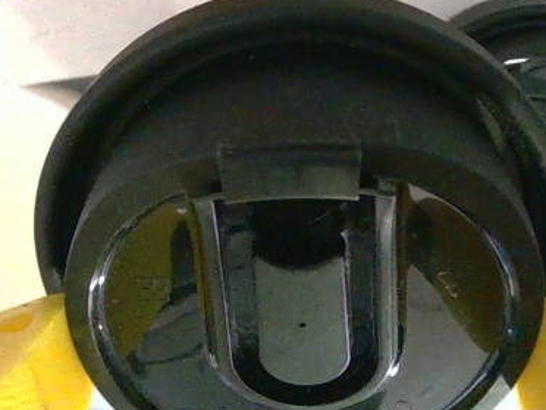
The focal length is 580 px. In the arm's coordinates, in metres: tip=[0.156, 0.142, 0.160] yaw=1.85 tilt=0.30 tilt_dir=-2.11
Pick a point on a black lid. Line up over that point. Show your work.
Black lid: at (303, 212)
Going straight down, the gripper lands at: (307, 328)
Gap right in the picture ≈ 0.001 m
Gap up in the picture ≈ 0.025 m
Picture right, in the arm's axes = (cos(yaw), sin(yaw)) = (cos(1.85), sin(1.85)) = (-0.276, 0.961)
Picture up, in the arm's axes = (-sin(yaw), cos(yaw)) = (-0.961, -0.276)
Move = gap right × picture right + gap up × picture up = 0.001 × (-0.276, 0.961) + 0.025 × (-0.961, -0.276) = (-0.024, -0.006) m
New position = tip + move = (0.156, 0.142) + (-0.024, -0.006) = (0.132, 0.136) m
Length of the move = √((-0.024)² + (-0.006)²) = 0.025 m
Lined up before moving (within 0.02 m)? 0.025 ≥ 0.02, so no
